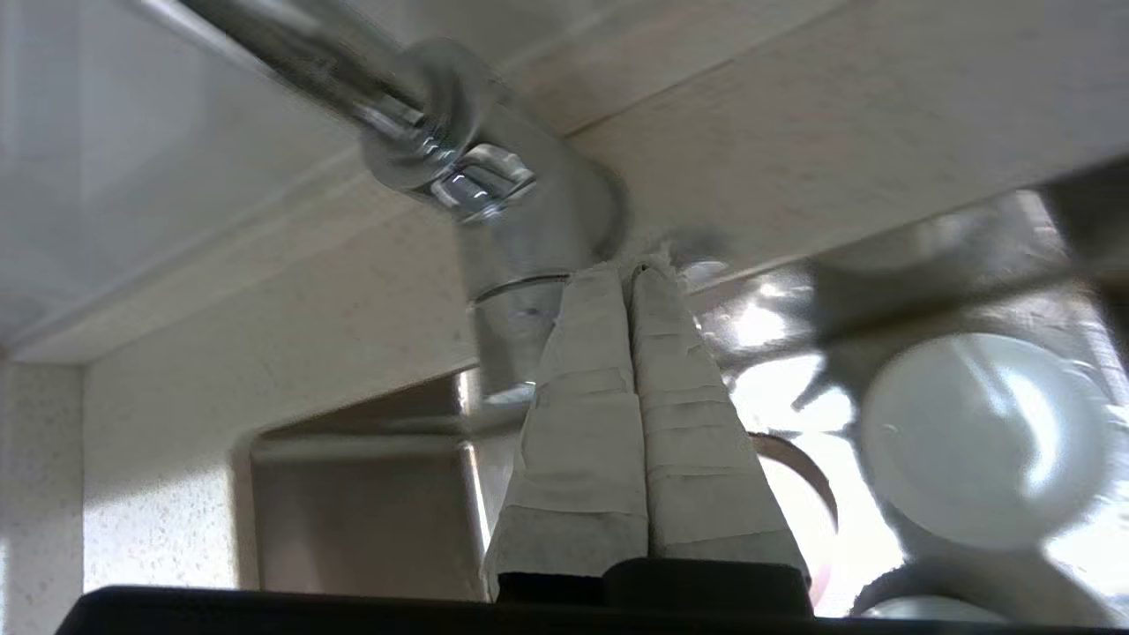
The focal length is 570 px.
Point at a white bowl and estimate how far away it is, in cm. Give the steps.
Position in the image: (979, 441)
Endpoints: (920, 526), (1050, 352)
Span in pixels = sqrt((1050 - 920)^2 + (526 - 352)^2) = 217 px
Actual span: about 13.3 cm
Distance = focal length * actual span / span in pixels = 570 * 13.3 / 217 = 34.9 cm
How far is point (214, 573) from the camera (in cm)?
34.7
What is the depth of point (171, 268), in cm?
35.9
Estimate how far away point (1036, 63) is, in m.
0.199
